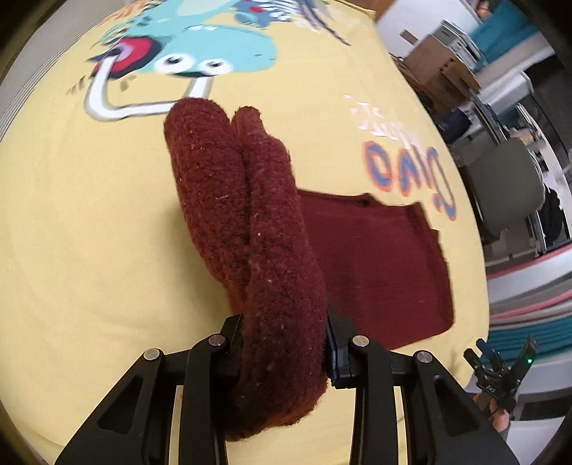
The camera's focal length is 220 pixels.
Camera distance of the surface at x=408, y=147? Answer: approximately 427 mm
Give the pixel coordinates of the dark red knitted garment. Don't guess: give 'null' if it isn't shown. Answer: x=371, y=264
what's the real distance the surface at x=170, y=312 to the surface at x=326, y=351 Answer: approximately 171 mm
